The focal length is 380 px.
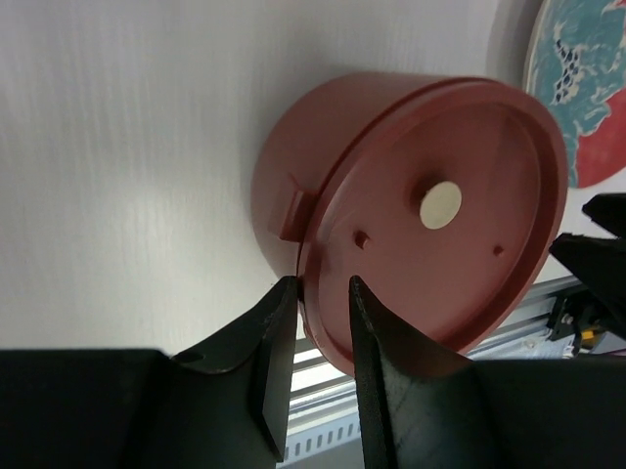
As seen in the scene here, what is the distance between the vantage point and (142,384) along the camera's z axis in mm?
34

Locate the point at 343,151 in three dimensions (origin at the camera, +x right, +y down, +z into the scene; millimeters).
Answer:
(9, -29, 135)

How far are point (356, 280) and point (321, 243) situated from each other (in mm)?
18

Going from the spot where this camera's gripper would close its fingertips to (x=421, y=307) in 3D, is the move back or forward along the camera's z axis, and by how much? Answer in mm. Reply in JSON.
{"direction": "forward", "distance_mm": 43}

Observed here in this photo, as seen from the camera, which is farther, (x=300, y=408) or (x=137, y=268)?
(x=300, y=408)

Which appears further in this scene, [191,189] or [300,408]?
[300,408]

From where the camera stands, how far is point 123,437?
0.101ft

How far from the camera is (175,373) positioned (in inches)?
1.59

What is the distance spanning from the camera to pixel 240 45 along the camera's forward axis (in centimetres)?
19.2

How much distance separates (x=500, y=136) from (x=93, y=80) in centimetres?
18.3

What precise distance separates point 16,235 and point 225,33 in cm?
14.2

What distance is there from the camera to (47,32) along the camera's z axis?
15.9 cm

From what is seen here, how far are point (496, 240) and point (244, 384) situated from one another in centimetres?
17.2

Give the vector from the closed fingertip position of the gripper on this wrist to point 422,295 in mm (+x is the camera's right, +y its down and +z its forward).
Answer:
(50, 11, 39)

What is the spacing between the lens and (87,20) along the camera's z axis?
0.533 ft

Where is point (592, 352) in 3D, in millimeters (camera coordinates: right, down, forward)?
(380, 163, 524)

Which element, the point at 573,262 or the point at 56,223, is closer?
the point at 573,262

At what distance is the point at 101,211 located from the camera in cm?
19.6

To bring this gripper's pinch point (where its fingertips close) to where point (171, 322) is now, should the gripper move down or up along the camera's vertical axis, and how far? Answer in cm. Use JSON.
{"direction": "down", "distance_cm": 3.6}

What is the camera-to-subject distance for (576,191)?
36.9 centimetres

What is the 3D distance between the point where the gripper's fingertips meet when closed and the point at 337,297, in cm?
1.7

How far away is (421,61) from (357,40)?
48mm

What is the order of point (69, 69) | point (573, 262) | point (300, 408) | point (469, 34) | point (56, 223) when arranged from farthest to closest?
point (300, 408), point (469, 34), point (56, 223), point (69, 69), point (573, 262)

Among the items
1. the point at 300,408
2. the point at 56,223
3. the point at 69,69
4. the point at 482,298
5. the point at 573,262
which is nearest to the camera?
the point at 573,262

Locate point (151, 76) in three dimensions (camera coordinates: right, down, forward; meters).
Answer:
(-0.080, -0.076, 0.181)

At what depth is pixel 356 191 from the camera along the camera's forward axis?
14.3cm

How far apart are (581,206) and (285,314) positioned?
15.43 inches
